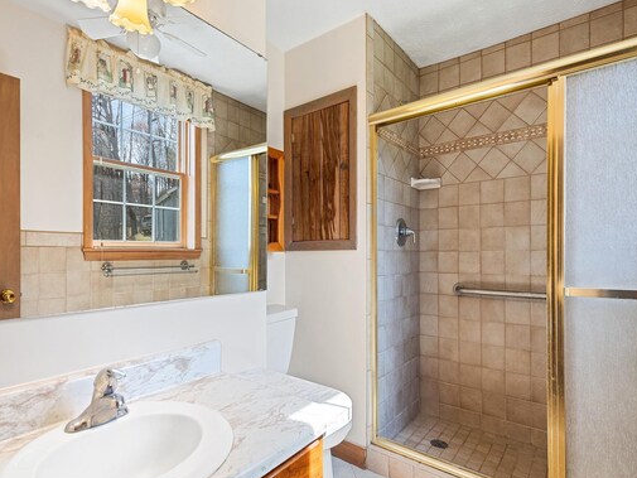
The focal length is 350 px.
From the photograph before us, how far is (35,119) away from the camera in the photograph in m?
0.79

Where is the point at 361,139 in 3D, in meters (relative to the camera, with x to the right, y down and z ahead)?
(0.22, -0.53, 1.94)

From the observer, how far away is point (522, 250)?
7.19ft

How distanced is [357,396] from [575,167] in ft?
4.68

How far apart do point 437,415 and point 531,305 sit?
0.96 meters

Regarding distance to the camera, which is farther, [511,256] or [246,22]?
[511,256]

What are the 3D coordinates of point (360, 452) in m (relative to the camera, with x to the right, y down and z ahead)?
(0.22, 1.15, 1.84)

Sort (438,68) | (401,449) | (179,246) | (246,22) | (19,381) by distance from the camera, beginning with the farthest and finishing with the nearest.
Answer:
(438,68) → (401,449) → (246,22) → (179,246) → (19,381)

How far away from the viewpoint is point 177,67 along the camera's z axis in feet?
3.59

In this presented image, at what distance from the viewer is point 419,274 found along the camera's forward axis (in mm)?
2514

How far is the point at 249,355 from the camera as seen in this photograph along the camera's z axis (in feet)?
4.25

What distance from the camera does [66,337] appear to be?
2.66ft

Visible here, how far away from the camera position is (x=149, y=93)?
101 cm

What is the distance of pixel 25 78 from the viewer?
2.56 ft

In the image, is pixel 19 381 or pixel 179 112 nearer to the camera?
pixel 19 381

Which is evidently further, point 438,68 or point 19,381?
point 438,68

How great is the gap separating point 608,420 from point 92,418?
164cm

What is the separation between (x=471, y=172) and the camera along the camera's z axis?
2.38 meters

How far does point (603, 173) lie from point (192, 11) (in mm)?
1478

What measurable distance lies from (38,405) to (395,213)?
1.88 metres

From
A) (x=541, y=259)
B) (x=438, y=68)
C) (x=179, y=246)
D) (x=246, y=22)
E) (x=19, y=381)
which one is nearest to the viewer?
(x=19, y=381)

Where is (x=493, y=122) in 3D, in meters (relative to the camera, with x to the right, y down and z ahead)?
(1.09, -0.72, 2.32)

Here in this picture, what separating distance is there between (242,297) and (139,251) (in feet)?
1.41
